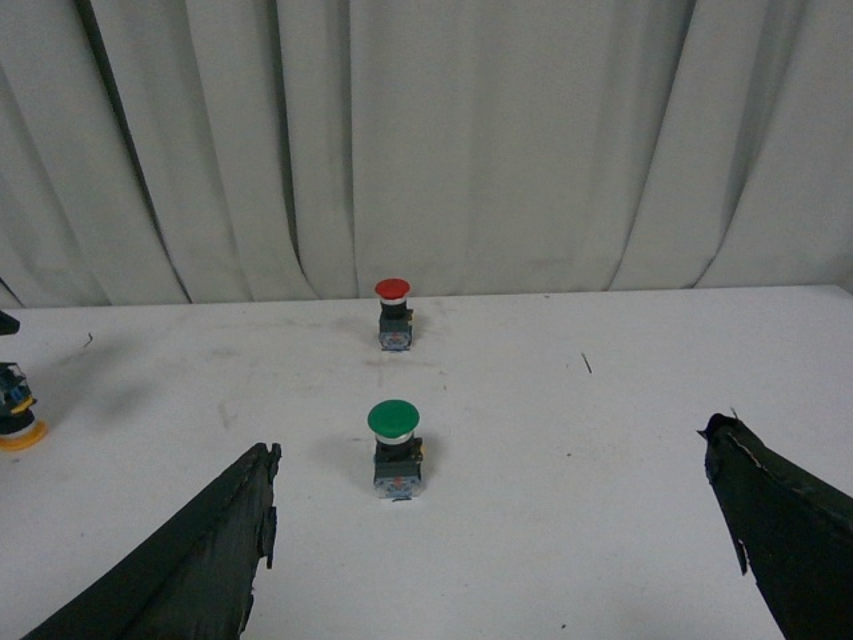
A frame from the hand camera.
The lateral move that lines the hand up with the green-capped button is three centimetres to the left.
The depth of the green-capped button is thirty-nine centimetres.
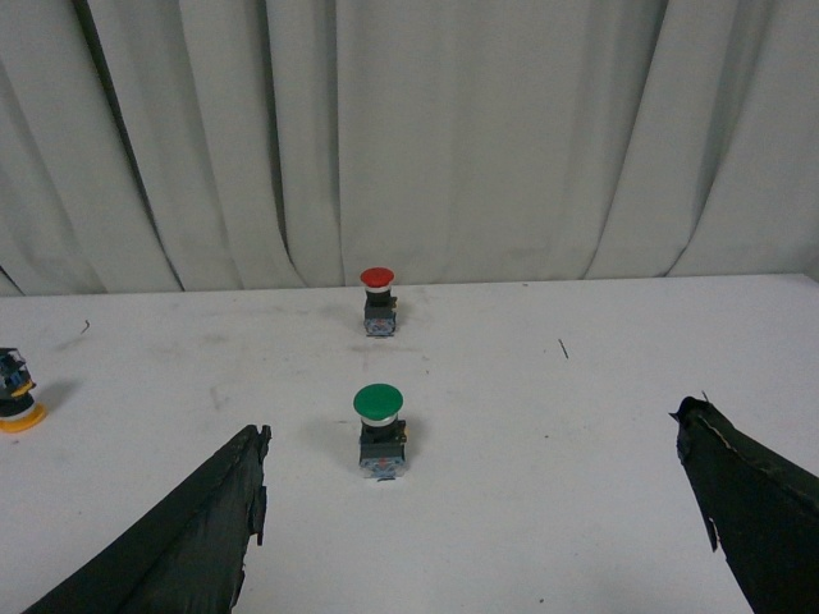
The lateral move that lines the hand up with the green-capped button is three centimetres to the left.
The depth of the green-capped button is thirty-nine centimetres.
